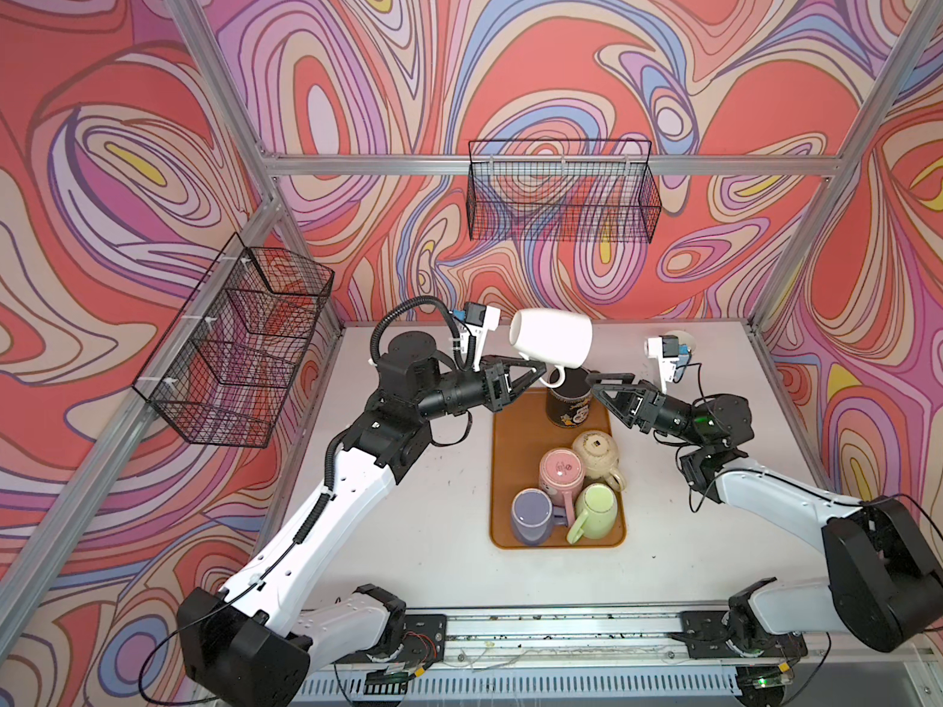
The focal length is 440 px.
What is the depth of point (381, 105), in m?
0.846
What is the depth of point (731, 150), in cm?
91.9
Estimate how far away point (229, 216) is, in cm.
83.1
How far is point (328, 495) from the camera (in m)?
0.464
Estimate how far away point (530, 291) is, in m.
1.197
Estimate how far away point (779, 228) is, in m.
1.060
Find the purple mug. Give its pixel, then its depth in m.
(533, 511), 0.812 m
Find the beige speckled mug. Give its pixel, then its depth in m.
(598, 451), 0.882 m
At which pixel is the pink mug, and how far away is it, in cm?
(562, 469), 83.1 cm
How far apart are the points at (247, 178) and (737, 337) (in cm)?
123.4
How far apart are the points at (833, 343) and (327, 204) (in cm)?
116.2
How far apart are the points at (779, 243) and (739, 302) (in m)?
0.196
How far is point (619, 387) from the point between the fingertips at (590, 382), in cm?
5.8
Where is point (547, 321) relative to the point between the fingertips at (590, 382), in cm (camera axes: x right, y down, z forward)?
-7.0, -9.0, -5.8
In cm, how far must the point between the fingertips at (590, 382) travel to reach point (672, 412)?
13.1
